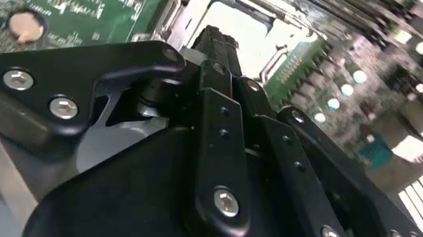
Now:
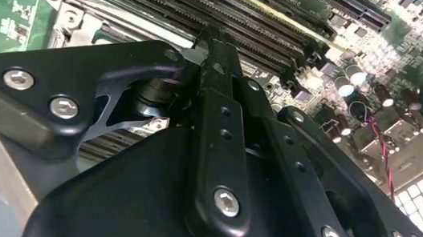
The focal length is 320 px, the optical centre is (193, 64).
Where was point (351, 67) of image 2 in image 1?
out of view
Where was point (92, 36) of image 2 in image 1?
[209, 0]
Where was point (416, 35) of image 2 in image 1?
out of view
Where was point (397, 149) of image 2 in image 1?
out of view
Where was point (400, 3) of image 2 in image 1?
out of view
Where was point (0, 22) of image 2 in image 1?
out of view
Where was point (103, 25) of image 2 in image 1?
out of view
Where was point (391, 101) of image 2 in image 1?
out of view
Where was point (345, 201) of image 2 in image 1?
on the gripper
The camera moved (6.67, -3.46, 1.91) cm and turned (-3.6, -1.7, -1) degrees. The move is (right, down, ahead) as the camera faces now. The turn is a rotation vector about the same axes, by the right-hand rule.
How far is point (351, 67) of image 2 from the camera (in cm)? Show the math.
Same point in image 1: out of view, so can't triangulate
Estimated depth ≈ 17.2 cm
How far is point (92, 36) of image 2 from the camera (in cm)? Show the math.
Same point in image 1: (209, 0)
Lens distortion: small
Corrected for the turn = (209, 0) rotated by (3.6, 1.7, 1) degrees = (220, -21)
Disparity in x = 220 - 92 = 128 px
Pixels from centre = 220 - 193 = 27 px
Depth = (focal length × move right - pixels from centre × move ahead) / disparity = (320 × 6.67 - 27 × 1.91) / 128 = (2134.4 - 51.57) / 128 = 2082.83 / 128 = 16.3 cm
